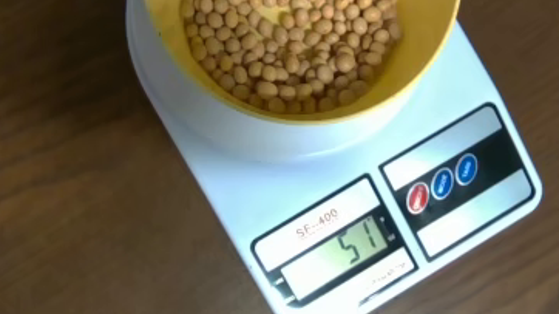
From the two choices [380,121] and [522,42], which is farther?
[522,42]

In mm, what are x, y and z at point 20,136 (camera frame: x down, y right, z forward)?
(-10, -133, 254)

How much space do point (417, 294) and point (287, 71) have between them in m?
0.14

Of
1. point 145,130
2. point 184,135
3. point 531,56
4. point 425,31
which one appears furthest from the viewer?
point 531,56

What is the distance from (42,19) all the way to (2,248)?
0.12m

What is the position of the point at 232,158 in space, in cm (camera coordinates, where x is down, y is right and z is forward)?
(0.1, -2.2, 23.7)

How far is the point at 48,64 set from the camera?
0.850 ft

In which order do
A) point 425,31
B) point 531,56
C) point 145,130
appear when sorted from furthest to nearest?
point 531,56 > point 145,130 > point 425,31

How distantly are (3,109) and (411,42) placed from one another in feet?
0.66

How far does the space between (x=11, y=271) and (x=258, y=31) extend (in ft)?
0.56

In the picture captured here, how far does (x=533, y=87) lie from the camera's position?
0.28 m

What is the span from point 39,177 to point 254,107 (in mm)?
122

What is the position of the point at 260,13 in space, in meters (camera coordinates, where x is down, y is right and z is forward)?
(-0.061, -0.009, 0.220)

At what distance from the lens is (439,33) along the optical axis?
0.19m

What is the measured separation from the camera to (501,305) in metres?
0.27

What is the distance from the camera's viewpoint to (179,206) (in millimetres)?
257

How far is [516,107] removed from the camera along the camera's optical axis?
11.03 inches

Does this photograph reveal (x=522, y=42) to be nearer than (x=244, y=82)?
No

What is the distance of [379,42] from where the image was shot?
0.22 m

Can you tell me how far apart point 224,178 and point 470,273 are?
0.14 metres

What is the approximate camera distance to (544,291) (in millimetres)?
271

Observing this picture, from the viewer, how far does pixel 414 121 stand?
0.820 ft
